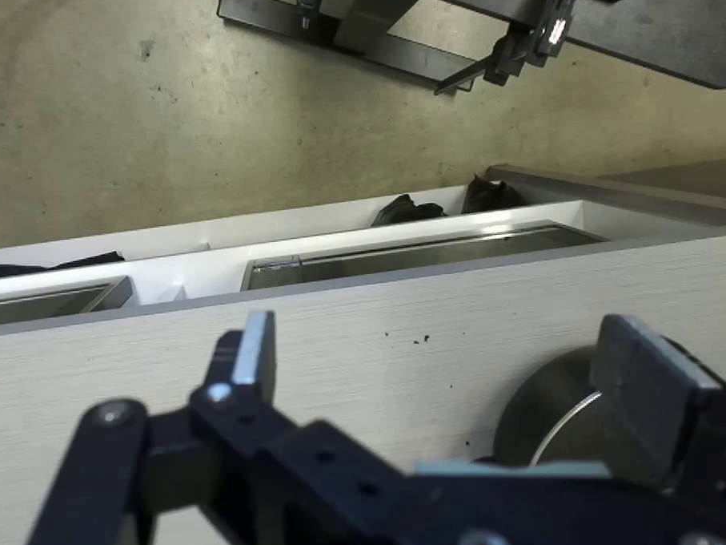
Checking the pot at (x=534, y=396) against the spot at (x=53, y=182), the one with less depth is the pot at (x=534, y=396).
The spot at (x=687, y=404) lies at roughly 0.13 m from the camera.
The spot at (x=594, y=11) lies at roughly 0.51 m from the camera.
